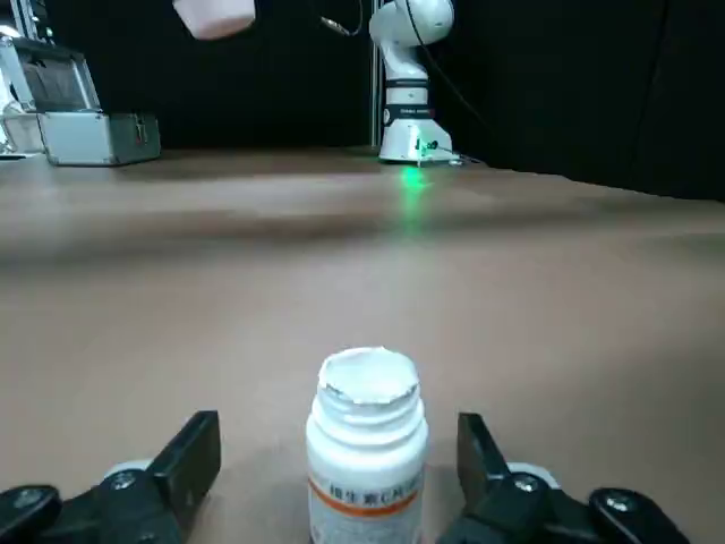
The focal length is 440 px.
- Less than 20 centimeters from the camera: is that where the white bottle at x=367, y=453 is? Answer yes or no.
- yes
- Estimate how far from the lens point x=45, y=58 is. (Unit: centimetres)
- 108 centimeters.
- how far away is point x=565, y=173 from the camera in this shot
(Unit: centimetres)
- 92 centimeters.
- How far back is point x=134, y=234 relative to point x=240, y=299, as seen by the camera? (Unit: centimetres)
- Estimated 16 centimeters.
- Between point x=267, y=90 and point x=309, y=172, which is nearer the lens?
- Point x=309, y=172, by the look of it.
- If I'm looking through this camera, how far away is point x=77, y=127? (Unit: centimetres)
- Estimated at 102 centimeters.
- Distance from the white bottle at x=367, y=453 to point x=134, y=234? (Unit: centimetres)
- roughly 44 centimeters
